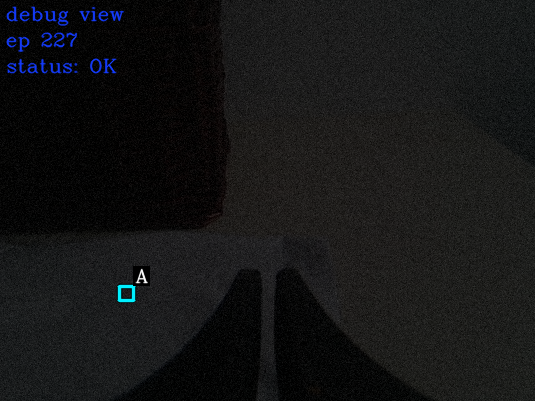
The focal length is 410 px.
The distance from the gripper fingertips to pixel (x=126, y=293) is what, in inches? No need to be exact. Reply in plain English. The separation between the fingertips and pixel (x=126, y=293) measures 11 in.
